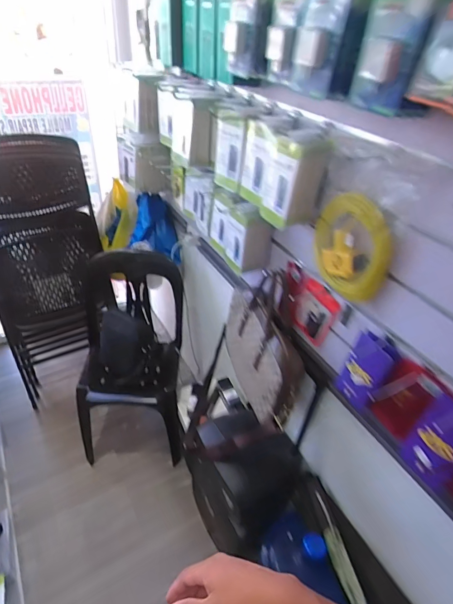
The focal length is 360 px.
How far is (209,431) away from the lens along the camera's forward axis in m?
1.117

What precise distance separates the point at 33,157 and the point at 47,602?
1.565 m

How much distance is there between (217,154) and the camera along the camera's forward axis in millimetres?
868

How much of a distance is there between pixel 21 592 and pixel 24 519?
22.7 cm

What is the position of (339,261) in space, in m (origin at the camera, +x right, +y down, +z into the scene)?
(0.216, -0.077, 0.691)

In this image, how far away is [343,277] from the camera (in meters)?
0.703

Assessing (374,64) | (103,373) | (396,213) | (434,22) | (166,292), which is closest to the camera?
(434,22)

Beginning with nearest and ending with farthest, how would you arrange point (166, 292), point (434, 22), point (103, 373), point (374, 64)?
point (434, 22), point (374, 64), point (103, 373), point (166, 292)

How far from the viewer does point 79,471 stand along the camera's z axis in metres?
1.510

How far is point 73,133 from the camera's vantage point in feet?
5.035

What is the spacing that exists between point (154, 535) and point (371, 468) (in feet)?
3.186

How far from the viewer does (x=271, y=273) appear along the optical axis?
2.857 ft

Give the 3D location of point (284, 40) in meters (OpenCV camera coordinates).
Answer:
(0.092, -0.414, 0.580)

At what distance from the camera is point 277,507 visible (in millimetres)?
1041

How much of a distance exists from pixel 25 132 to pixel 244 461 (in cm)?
150.4

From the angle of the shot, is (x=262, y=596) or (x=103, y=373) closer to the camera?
(x=262, y=596)

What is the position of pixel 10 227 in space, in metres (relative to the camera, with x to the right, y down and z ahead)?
(-0.886, -0.306, 1.479)

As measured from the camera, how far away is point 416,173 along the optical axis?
1.689 ft

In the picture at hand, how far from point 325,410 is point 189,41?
3.194ft

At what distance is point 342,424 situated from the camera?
2.930 feet

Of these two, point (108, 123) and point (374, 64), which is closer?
point (374, 64)

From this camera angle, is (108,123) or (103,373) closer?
(103,373)

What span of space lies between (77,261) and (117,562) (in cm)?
117.3
